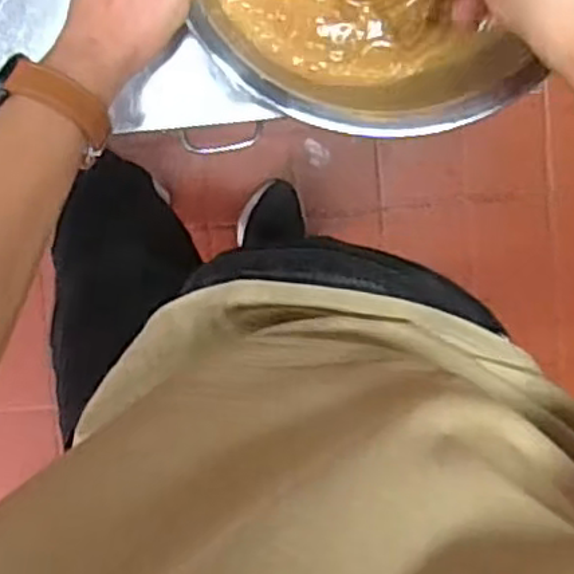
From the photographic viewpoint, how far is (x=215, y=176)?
1465 millimetres

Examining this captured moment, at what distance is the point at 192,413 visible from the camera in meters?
0.395

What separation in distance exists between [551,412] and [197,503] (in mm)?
302

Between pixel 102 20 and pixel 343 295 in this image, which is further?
pixel 343 295

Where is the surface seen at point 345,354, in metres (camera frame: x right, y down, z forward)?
(0.030, 0.035, 0.473)

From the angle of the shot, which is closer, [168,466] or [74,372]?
[168,466]

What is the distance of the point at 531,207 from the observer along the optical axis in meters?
1.468

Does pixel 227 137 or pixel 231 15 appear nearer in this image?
pixel 231 15

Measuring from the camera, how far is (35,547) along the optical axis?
30.1cm

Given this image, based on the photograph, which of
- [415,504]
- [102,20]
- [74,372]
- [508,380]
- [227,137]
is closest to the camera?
[415,504]

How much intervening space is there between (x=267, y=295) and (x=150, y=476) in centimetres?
23.8

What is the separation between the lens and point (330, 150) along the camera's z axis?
4.716 feet

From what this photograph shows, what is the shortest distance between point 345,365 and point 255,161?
1.055 meters

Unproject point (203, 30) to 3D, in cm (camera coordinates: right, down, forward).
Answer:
(-5.3, -16.3, 51.8)

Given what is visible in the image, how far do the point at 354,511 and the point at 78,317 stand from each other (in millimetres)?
448

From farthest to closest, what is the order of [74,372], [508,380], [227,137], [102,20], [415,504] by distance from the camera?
1. [227,137]
2. [74,372]
3. [508,380]
4. [102,20]
5. [415,504]

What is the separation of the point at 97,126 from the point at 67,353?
0.284 m

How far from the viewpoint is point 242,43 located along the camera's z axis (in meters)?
0.620

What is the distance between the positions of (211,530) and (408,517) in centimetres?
7.5

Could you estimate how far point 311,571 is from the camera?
0.966 ft

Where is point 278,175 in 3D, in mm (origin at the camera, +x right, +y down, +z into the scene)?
(-17, -198, 1470)

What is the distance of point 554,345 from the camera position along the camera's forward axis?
1.622 m

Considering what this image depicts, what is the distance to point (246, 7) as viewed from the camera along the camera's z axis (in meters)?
0.603
